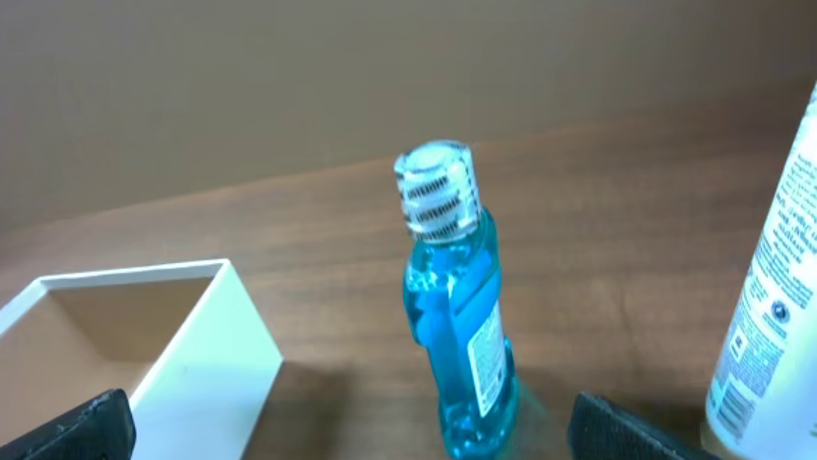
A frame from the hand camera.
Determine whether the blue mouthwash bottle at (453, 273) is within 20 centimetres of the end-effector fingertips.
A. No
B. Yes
B
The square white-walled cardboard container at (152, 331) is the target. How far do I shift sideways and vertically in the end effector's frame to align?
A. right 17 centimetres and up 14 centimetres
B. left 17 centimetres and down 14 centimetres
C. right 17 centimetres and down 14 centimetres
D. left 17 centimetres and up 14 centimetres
B
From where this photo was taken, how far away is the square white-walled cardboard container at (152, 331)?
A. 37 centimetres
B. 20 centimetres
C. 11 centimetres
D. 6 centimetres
A
